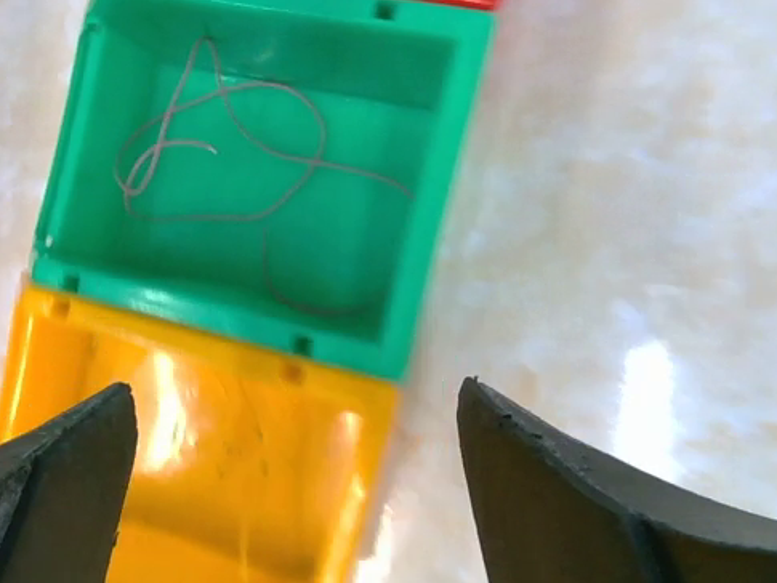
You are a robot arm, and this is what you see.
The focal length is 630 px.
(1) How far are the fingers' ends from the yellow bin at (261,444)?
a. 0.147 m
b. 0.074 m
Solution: a.
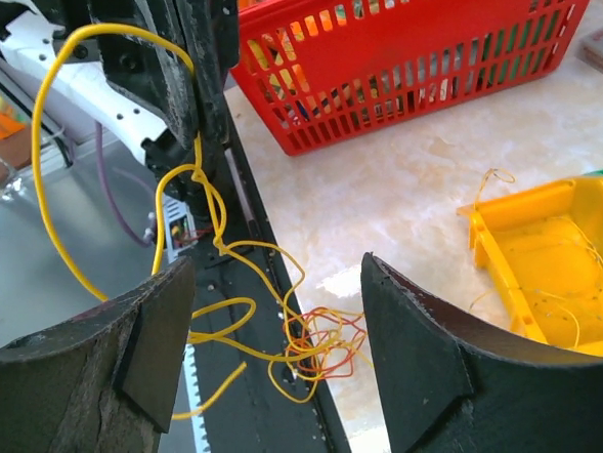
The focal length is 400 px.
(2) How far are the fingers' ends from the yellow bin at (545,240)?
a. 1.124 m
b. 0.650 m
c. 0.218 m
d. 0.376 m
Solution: d.
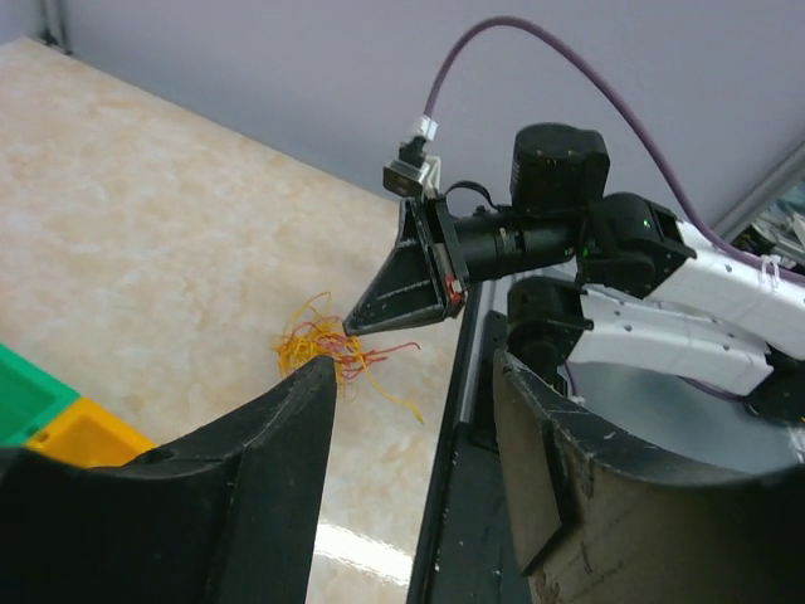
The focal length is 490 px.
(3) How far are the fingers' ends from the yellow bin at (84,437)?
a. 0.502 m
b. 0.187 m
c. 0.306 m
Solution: c.
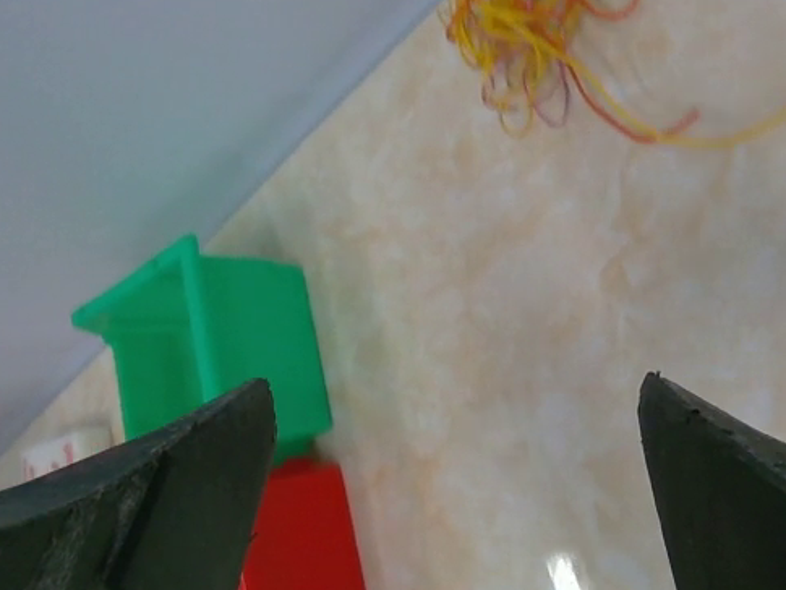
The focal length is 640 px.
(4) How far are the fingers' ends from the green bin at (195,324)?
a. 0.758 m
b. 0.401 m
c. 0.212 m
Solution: c.
